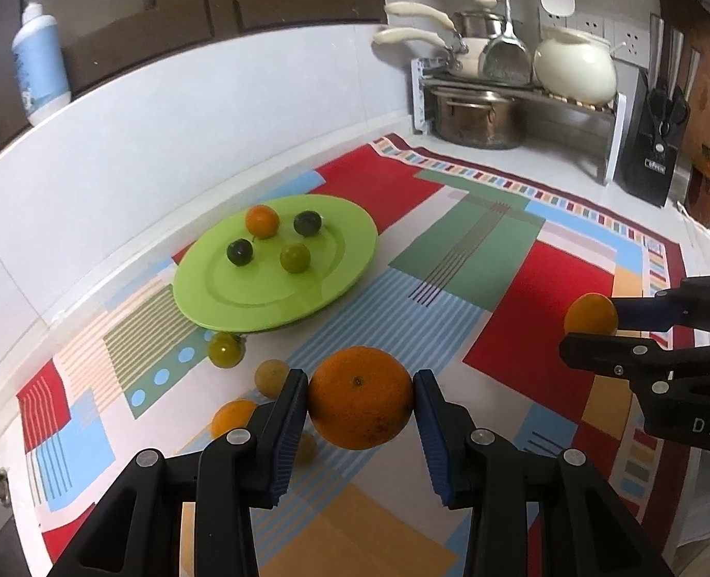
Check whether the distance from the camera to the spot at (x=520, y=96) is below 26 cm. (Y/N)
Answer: N
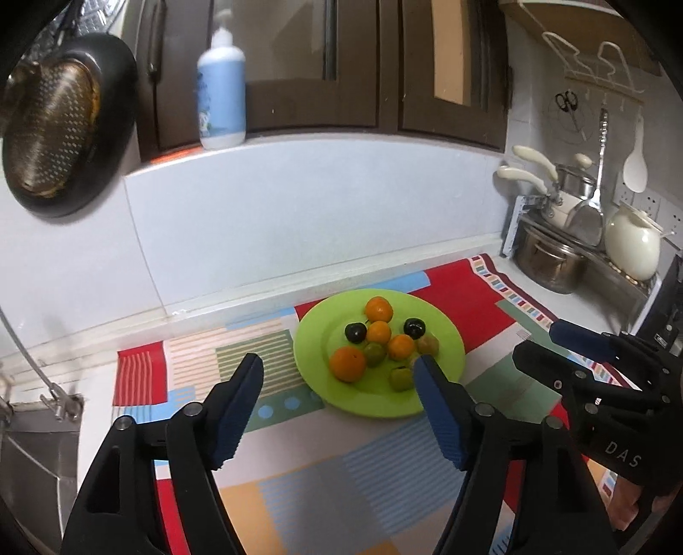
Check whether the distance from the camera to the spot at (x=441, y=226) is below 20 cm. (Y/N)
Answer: N
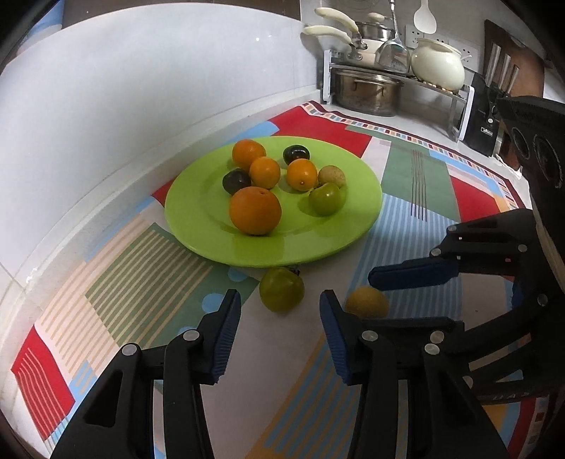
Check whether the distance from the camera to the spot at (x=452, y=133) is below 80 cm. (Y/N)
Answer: Y
